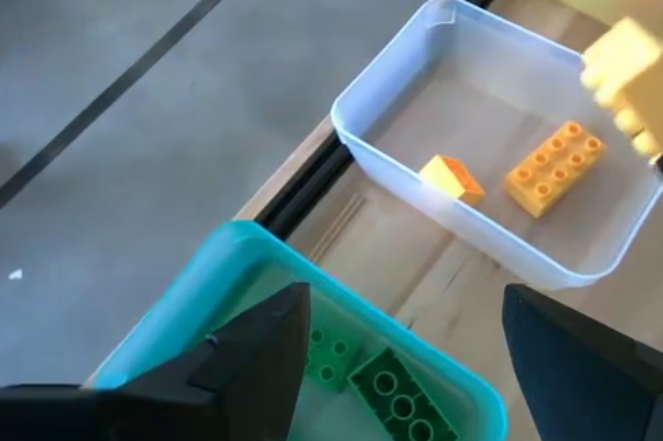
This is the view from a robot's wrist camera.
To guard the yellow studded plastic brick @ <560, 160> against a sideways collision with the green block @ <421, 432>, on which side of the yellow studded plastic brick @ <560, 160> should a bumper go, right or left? Left
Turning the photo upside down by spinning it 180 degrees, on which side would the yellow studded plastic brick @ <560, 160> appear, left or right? Left
